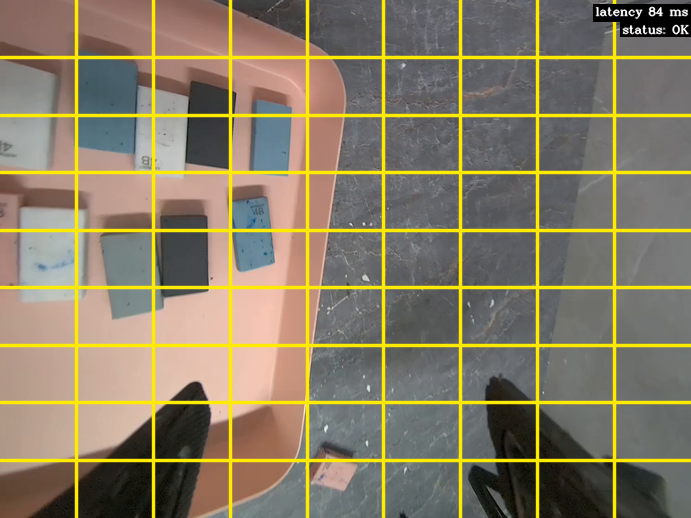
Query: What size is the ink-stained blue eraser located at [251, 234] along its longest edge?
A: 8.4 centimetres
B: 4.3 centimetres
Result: B
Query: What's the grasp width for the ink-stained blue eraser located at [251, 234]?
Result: 2.4 centimetres
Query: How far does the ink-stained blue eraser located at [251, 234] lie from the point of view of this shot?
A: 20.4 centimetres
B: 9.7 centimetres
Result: A
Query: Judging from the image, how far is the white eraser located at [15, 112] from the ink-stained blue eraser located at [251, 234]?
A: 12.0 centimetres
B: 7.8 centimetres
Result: A
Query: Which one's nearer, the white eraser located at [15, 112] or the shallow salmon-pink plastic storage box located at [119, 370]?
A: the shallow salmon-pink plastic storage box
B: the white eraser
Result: B
